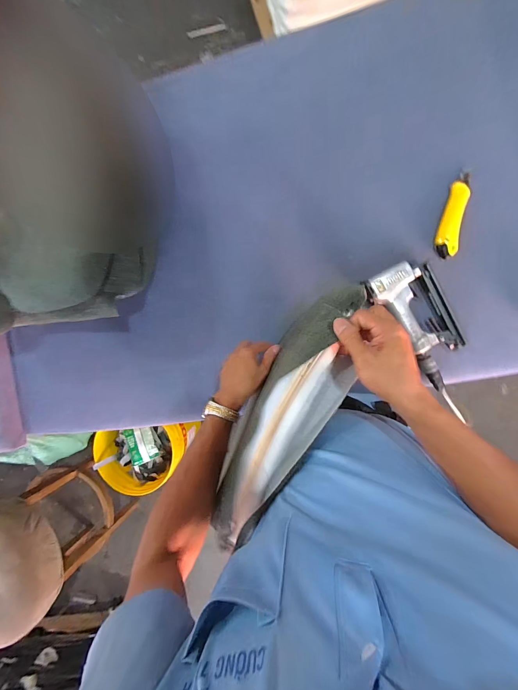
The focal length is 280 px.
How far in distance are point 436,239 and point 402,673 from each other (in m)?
0.605

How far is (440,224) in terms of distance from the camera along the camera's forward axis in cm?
53.8

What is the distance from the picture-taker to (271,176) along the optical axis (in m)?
0.598

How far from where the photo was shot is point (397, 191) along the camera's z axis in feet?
1.836

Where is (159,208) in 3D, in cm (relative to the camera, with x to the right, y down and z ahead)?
(-20.8, -28.6, 58.6)

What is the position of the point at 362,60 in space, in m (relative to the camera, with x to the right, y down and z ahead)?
(0.219, -0.600, 0.590)

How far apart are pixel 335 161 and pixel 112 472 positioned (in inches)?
50.46

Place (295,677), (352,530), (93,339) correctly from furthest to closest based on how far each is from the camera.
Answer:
1. (93,339)
2. (352,530)
3. (295,677)

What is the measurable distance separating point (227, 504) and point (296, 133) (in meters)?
0.726

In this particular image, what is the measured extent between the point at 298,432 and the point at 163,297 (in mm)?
419

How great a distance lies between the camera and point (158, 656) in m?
0.216

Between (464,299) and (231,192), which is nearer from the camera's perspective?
(464,299)

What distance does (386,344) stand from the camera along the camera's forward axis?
1.025 ft

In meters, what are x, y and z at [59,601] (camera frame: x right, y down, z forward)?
(-1.075, 1.388, 1.511)

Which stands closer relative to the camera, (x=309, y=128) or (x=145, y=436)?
(x=309, y=128)

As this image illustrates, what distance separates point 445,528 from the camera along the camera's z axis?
0.747 feet

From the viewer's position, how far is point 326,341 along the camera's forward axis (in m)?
0.364

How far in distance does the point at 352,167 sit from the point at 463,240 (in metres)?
0.261

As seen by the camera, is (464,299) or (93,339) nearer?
(464,299)

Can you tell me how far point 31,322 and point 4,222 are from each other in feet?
0.592

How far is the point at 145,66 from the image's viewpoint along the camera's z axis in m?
1.410

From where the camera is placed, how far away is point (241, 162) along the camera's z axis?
602 mm

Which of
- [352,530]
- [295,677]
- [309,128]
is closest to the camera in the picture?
[295,677]
